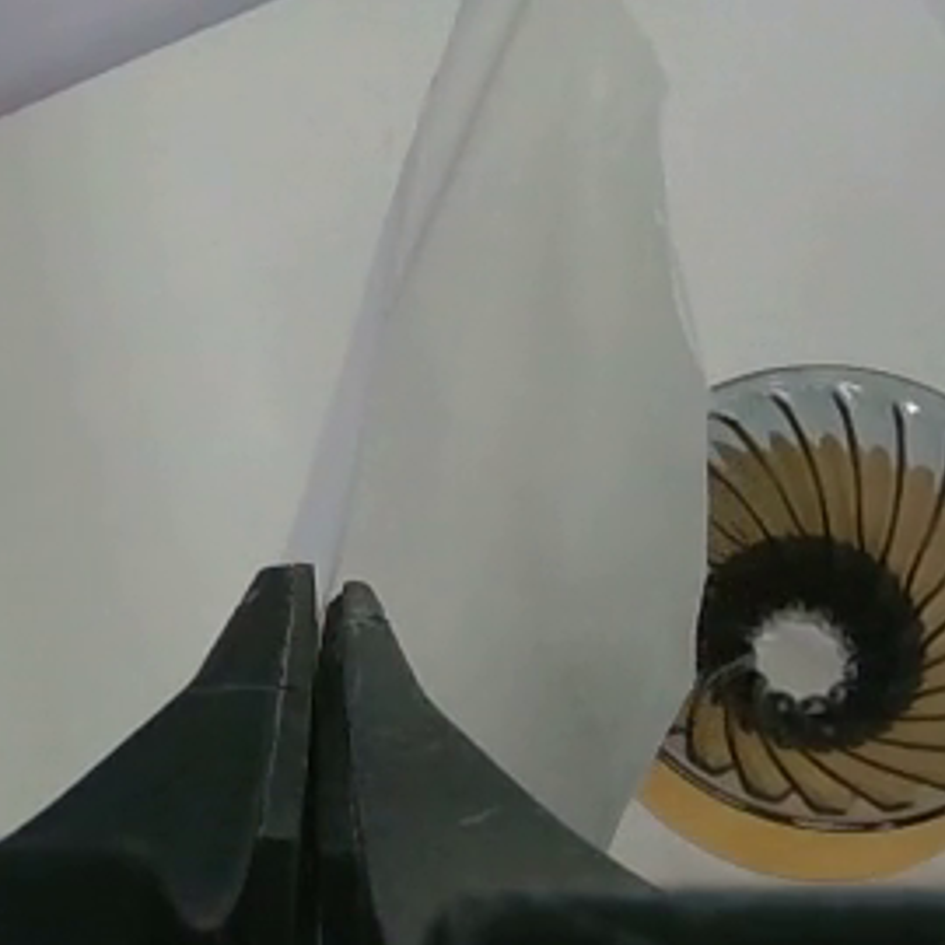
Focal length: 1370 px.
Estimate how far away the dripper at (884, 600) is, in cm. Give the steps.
Physical size ≈ 12.1 cm
Edges: (842, 871), (919, 387)
Apparent size = √((919 − 842)² + (871 − 387)²) = 490 px
Depth = focal length × physical size ÷ apparent size = 1370 × 12.1 ÷ 490 = 33.8 cm
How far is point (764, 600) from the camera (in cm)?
37.5
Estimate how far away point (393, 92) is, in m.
0.639
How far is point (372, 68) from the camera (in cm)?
64.7
